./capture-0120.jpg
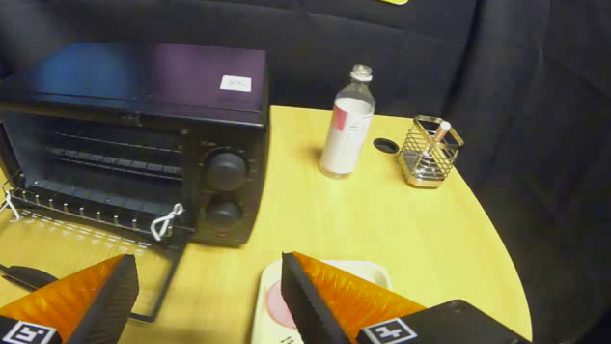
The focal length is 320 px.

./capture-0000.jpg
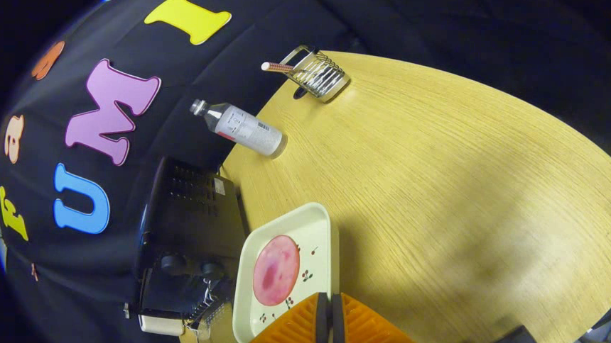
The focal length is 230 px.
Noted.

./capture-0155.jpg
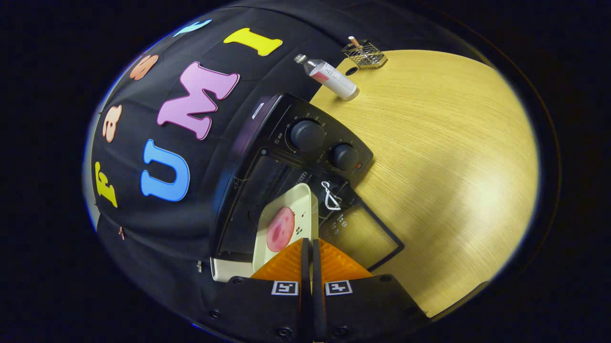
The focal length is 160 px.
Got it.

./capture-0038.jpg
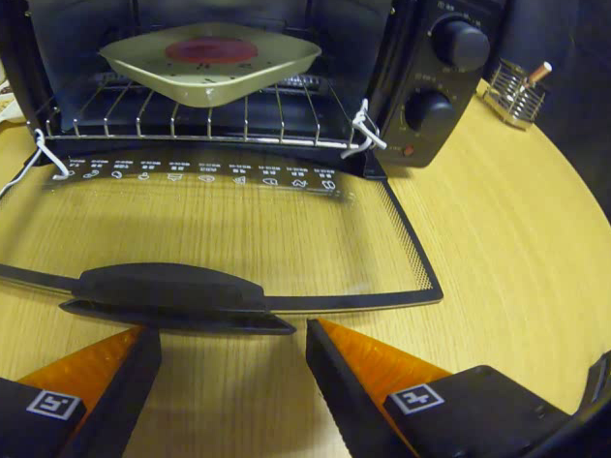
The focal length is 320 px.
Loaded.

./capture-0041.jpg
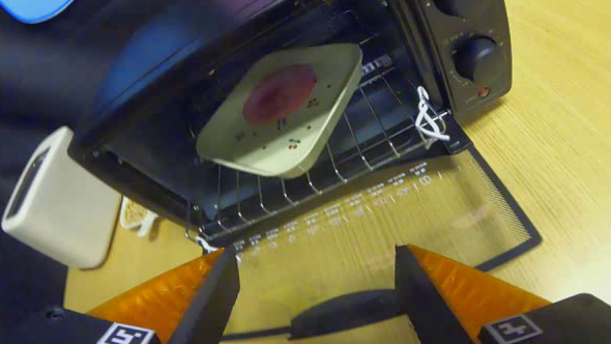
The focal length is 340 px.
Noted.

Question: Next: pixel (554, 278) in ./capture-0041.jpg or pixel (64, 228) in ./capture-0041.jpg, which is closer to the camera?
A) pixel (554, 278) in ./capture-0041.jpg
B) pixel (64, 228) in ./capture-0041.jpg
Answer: A

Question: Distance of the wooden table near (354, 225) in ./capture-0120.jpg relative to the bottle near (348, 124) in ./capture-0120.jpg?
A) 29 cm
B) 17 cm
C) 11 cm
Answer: B

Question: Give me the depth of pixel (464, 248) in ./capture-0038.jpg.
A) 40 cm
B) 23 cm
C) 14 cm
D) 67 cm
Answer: B

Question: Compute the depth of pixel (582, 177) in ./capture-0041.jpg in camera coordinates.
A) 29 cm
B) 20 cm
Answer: B

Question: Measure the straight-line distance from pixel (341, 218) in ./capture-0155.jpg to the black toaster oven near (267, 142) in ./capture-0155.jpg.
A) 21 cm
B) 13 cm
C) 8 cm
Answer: A

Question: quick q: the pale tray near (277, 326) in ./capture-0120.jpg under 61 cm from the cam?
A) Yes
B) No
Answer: A

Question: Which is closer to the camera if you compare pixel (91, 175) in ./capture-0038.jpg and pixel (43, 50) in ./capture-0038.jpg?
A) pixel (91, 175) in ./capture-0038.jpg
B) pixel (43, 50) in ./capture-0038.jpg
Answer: B

